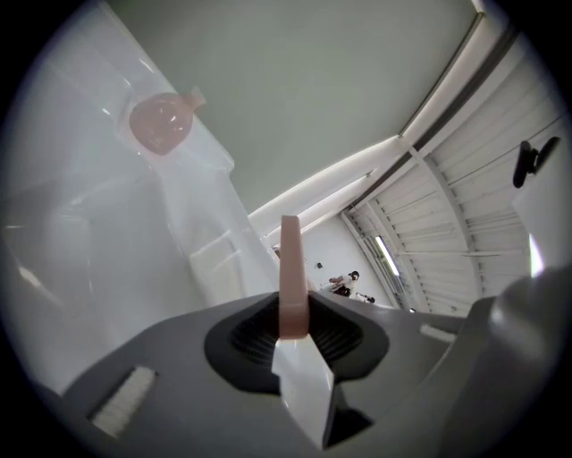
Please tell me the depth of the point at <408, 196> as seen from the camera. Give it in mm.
Estimated at 1806 millimeters.

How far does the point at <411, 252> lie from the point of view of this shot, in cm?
The camera is 215.8 centimeters from the point at <411, 252>.

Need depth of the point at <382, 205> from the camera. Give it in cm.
It's 255.3 centimeters away.

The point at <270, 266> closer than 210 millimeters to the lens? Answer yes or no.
No

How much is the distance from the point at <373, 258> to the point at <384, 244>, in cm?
I'd say 91.5 centimeters.

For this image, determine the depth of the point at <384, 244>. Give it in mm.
2735 millimeters from the camera.

